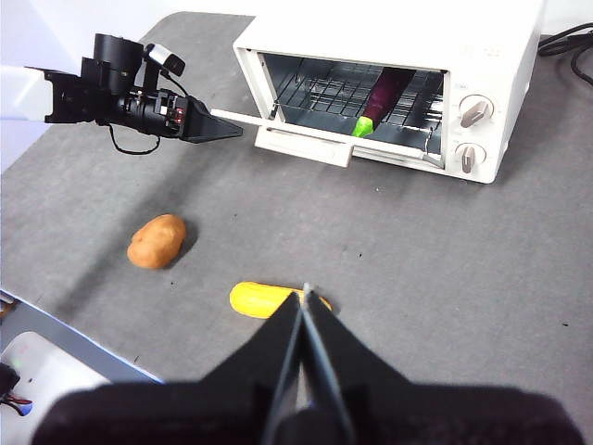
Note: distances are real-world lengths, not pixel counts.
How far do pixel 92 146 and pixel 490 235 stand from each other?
753mm

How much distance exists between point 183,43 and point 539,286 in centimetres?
90.9

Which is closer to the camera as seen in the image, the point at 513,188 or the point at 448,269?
the point at 448,269

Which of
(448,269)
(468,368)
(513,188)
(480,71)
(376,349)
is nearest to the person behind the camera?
(480,71)

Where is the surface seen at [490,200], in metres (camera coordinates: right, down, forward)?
(0.257, -0.028, 0.576)

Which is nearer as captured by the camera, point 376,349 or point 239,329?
point 376,349

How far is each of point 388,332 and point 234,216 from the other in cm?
29.9

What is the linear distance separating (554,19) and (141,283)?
81.0 centimetres

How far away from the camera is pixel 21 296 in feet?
2.173

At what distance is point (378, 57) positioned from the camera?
485 mm

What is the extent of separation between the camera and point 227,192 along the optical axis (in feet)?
2.278

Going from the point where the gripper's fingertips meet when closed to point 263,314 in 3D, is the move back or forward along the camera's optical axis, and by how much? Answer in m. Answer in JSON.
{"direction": "forward", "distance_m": 0.392}

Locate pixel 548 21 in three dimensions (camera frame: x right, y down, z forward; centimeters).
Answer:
(42.4, -34.7, 72.6)

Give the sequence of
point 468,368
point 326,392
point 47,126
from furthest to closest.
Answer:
1. point 47,126
2. point 468,368
3. point 326,392

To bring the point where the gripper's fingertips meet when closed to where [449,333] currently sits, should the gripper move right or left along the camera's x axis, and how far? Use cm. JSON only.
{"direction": "right", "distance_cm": 17.1}

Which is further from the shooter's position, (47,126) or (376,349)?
(47,126)

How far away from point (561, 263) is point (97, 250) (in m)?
0.669

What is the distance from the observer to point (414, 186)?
0.618 meters

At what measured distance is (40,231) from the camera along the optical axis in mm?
737

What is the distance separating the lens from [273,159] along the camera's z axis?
713mm

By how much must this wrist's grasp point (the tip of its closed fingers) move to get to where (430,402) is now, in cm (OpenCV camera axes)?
(1.7, -0.2, -7.8)

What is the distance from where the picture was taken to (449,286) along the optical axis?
0.521m

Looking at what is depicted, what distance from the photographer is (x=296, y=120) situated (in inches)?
27.93

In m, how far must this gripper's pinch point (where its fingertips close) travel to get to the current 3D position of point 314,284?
0.435

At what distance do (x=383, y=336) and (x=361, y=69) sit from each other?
460 mm

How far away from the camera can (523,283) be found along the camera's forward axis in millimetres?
503

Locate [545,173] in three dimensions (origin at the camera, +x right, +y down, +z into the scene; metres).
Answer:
(0.334, -0.066, 0.582)
